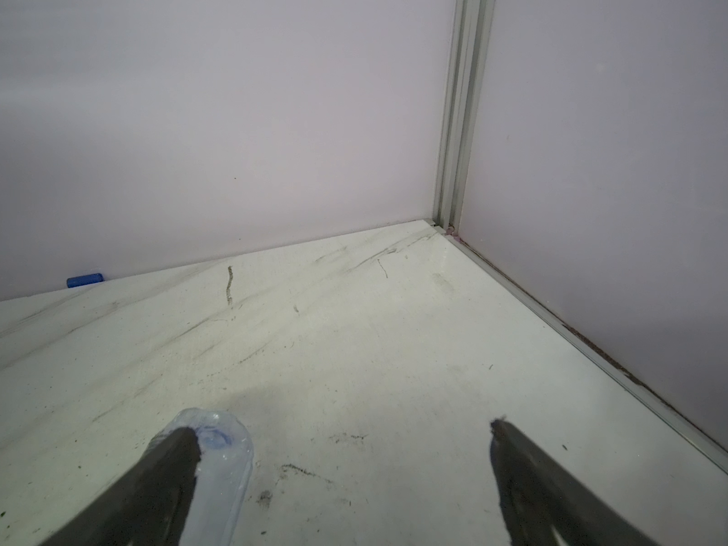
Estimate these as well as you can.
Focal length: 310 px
the point at [344, 255] depth estimate: 0.384 meters
which farther the point at [2, 391] or the point at [560, 494]: The point at [2, 391]
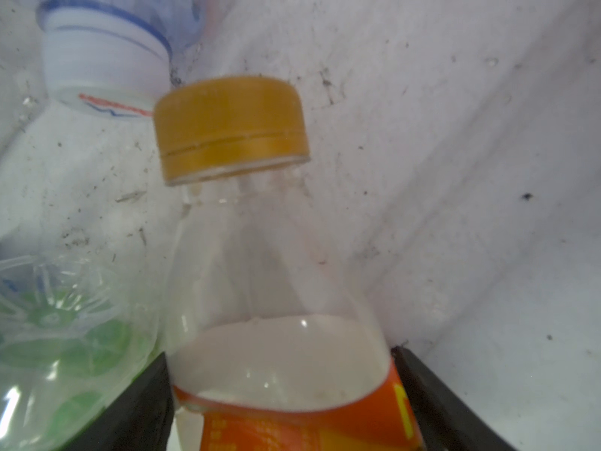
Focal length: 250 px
the point at [579, 385] depth estimate: 0.098 meters
which farther the point at [51, 242] or the point at [472, 26]: The point at [51, 242]
